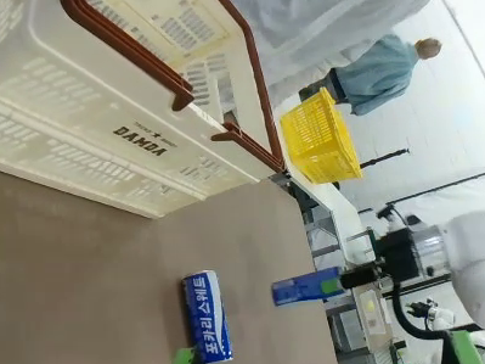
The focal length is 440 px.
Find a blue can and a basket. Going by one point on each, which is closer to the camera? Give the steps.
Blue can: pixel (202, 285), depth ≈ 61.1 cm
Basket: pixel (320, 147), depth ≈ 155.4 cm
Comparison: 61.1 < 155.4
Closer: blue can
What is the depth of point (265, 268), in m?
0.974
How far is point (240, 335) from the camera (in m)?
0.755
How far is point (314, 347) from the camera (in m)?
1.117
